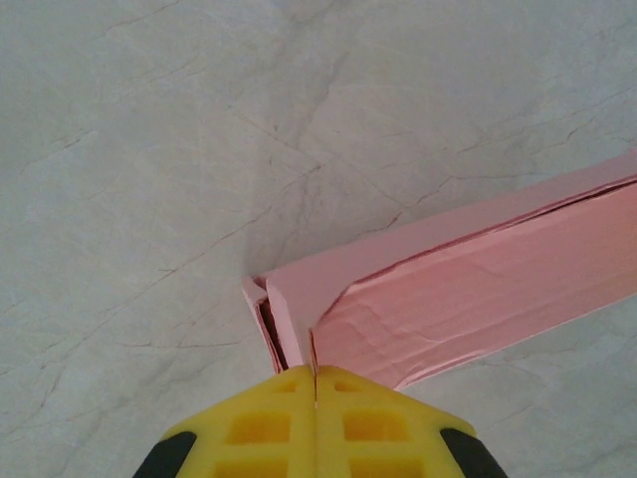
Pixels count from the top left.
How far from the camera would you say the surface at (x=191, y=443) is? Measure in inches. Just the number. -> 2.4
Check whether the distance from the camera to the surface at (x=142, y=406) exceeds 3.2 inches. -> yep
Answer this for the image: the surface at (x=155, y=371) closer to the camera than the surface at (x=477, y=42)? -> yep
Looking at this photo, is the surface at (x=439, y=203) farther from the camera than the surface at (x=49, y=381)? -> yep
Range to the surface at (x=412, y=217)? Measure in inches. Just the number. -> 9.1
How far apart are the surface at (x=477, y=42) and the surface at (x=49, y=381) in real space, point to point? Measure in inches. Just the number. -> 12.1
